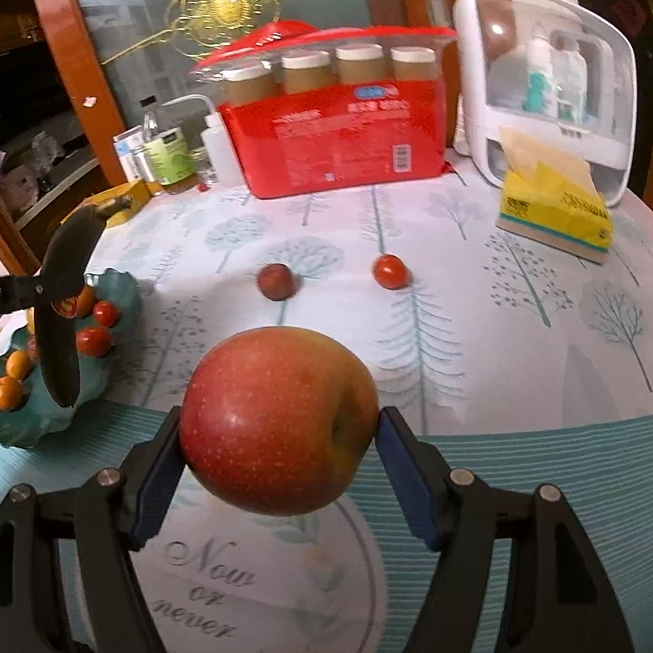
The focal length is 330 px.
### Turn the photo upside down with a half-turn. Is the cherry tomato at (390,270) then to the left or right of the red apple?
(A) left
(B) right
A

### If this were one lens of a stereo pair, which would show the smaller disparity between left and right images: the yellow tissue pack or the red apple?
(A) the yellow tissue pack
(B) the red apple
A

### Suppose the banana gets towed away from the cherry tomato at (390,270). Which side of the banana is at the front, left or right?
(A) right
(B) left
B

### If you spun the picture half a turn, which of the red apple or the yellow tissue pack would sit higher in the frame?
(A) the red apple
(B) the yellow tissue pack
A

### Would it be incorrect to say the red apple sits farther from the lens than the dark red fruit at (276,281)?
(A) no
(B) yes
B

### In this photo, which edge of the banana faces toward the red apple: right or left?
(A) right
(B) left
A

